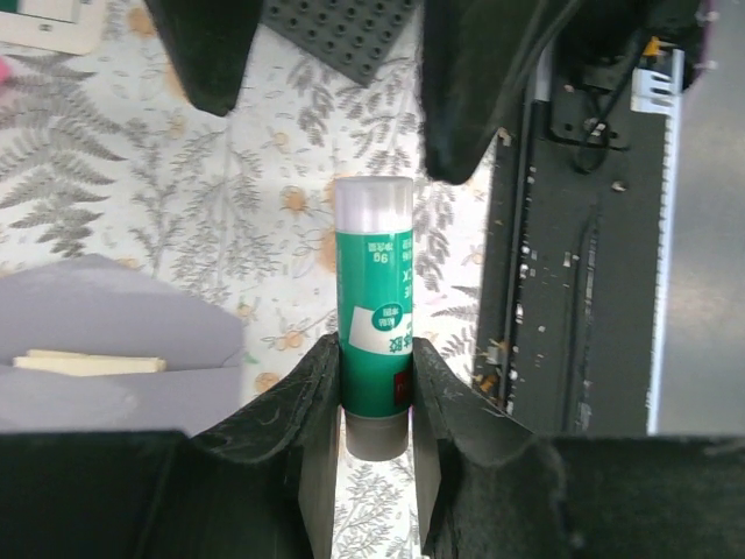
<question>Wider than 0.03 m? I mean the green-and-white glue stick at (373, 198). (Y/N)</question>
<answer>N</answer>
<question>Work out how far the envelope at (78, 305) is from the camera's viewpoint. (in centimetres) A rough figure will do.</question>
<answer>35 cm</answer>
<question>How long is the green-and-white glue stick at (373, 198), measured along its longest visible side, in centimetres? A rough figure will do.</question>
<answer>7 cm</answer>
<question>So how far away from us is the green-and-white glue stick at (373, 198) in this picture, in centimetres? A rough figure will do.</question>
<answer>11 cm</answer>
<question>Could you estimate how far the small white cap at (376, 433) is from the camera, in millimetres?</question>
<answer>130 mm</answer>
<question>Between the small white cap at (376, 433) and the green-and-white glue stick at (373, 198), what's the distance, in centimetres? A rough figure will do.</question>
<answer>6 cm</answer>
